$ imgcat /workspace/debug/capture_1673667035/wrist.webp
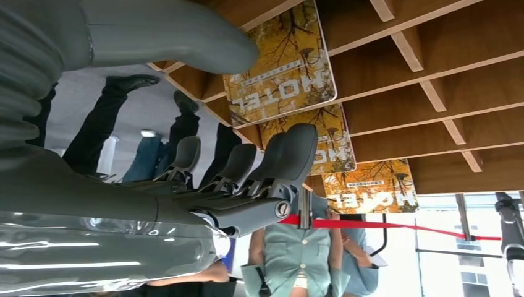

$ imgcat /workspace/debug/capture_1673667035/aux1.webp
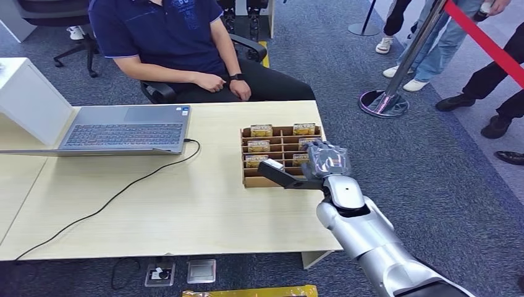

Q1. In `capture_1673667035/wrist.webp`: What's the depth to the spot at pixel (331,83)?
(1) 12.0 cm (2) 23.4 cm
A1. (1) 12.0 cm

